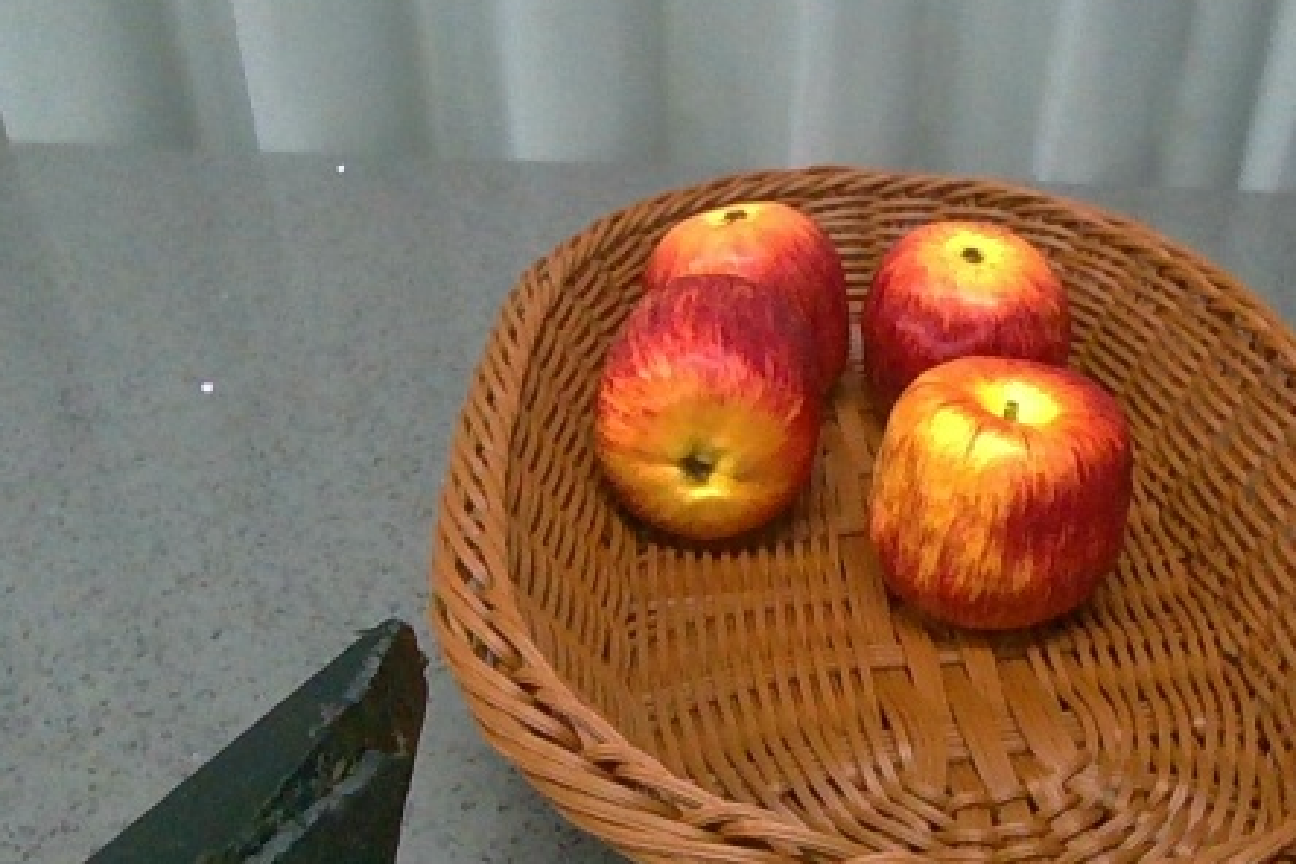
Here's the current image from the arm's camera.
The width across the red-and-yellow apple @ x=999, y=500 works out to 64 mm.
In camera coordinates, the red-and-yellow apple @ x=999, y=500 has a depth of 278 mm.
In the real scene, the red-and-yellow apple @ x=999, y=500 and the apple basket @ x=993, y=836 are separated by 75 mm, point to point.
